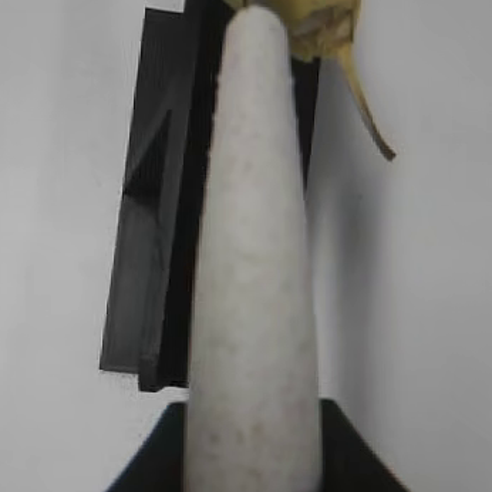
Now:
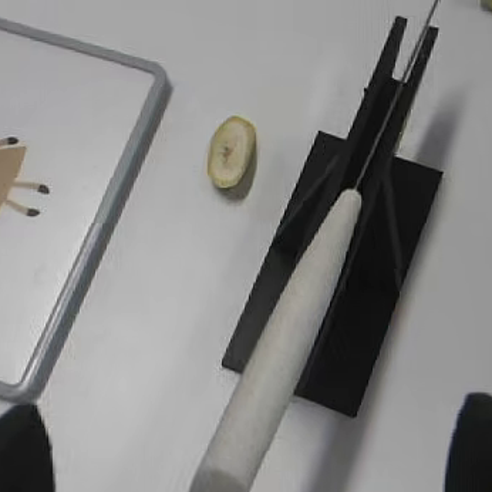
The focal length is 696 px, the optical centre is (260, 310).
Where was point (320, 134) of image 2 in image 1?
[149, 12]
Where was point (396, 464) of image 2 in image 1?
hidden
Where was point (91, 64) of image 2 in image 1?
out of view
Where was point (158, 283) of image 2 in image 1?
out of view
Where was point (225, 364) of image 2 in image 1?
[105, 366]
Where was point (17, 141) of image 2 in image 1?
out of view
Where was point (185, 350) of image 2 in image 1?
[50, 360]
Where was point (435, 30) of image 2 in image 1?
out of view
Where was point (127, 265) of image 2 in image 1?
out of view
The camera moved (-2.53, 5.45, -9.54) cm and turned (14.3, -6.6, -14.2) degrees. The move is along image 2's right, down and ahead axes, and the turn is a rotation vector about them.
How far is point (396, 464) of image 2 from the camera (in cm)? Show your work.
Same point in image 1: hidden, so can't triangulate
Estimated depth ≈ 37.4 cm
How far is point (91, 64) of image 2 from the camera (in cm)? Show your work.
Same point in image 1: out of view, so can't triangulate
Estimated depth ≈ 44.1 cm
